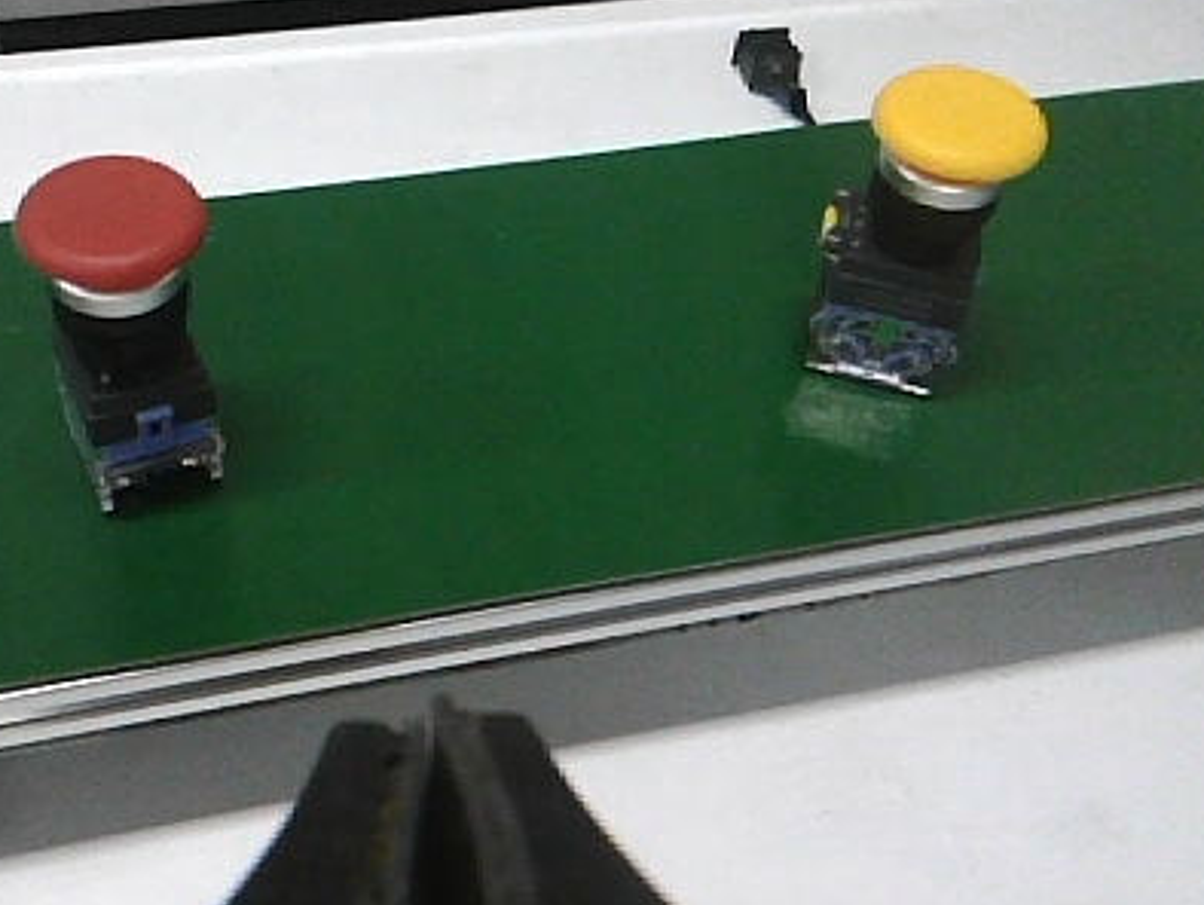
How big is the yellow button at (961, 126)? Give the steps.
Real size ≈ 3.6 cm
Edge pixels: (875, 126), (1046, 126)
Size in the image = 1046 − 875 = 171 px
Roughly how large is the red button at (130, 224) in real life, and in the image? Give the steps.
Real size ≈ 3.7 cm
Edge pixels: (16, 224), (206, 224)
Size in the image = 206 − 16 = 190 px
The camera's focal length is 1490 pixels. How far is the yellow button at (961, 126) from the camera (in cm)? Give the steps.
Distance from the camera = focal length × real size ÷ size in the image = 1490 × 3.6 ÷ 171 = 31.4 cm
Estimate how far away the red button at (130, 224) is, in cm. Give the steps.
Distance from the camera = focal length × real size ÷ size in the image = 1490 × 3.7 ÷ 190 = 29.0 cm
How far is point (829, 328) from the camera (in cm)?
37.5
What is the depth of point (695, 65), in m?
0.59
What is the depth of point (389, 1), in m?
0.60
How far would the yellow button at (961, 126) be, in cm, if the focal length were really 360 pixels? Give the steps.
Distance from the camera = focal length × real size ÷ size in the image = 360 × 3.6 ÷ 171 = 7.6 cm
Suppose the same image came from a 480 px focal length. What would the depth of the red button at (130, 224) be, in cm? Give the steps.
Distance from the camera = focal length × real size ÷ size in the image = 480 × 3.7 ÷ 190 = 9.3 cm
